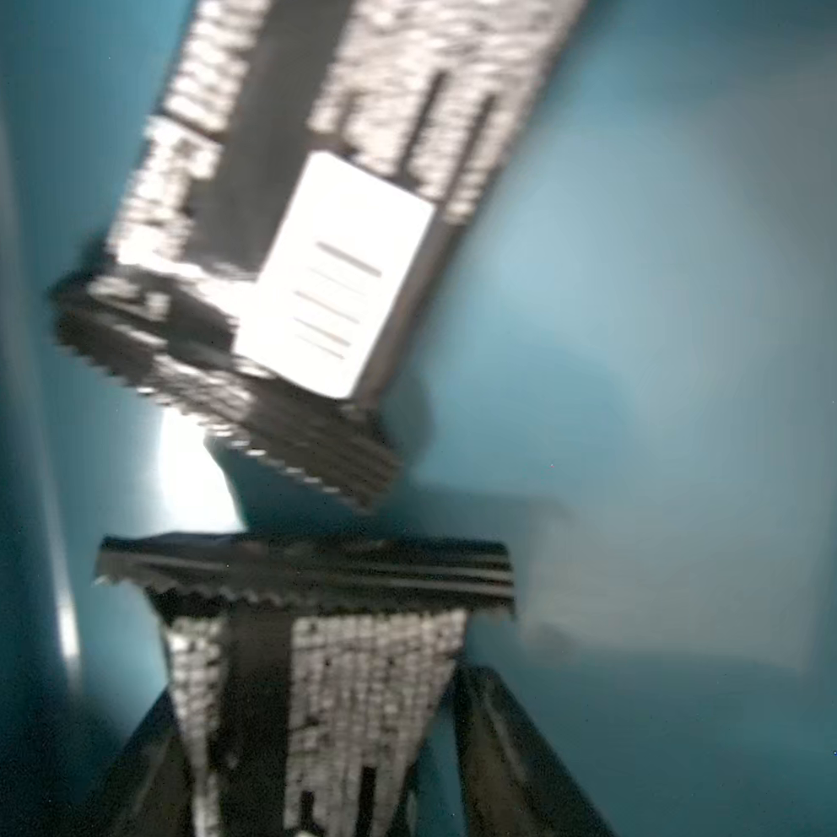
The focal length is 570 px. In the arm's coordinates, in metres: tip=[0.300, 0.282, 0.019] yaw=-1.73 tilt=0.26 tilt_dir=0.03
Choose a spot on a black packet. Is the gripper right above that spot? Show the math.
Black packet: pixel (309, 727)
Going straight down, the gripper lands at: (350, 710)
Gap right in the image ≈ -0.005 m
Gap up in the image ≈ 0.011 m, after correcting for the viewing angle (in raw pixels, the point is below the landing spot)
Image right, in the arm's axes = (cos(yaw), sin(yaw)) = (cos(-1.73), sin(-1.73)) = (-0.159, -0.987)
Image up, in the arm's axes = (-sin(yaw), cos(yaw)) = (0.987, -0.159)
Move = gap right × image right + gap up × image up = -0.005 × (-0.159, -0.987) + 0.011 × (0.987, -0.159) = (0.012, 0.003) m
Goal = tip + move = (0.300, 0.282) + (0.012, 0.003) = (0.312, 0.285) m
Distance to move = √(0.012² + 0.003²) = 0.012 m
Lined up (within 0.02 m)? 0.012 < 0.02, so yes
